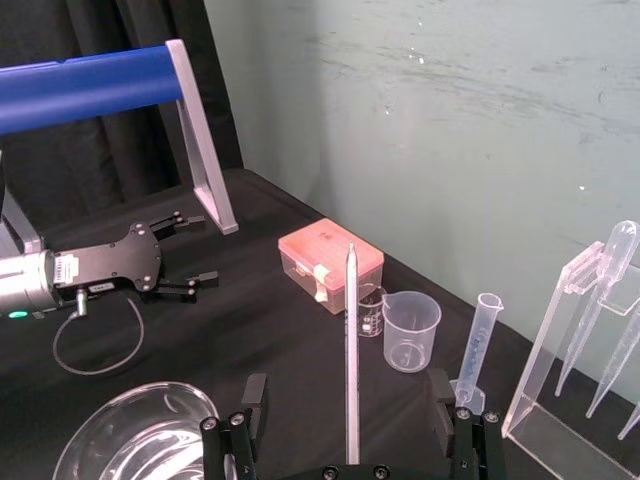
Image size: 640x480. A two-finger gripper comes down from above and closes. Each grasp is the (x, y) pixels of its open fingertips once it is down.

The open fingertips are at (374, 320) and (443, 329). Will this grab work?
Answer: Yes

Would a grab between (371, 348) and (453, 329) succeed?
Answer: Yes

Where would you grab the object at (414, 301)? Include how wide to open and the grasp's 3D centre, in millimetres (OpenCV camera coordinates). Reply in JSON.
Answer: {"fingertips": [[365, 324], [453, 333]], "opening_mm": 89, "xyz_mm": [87, 84, 403]}

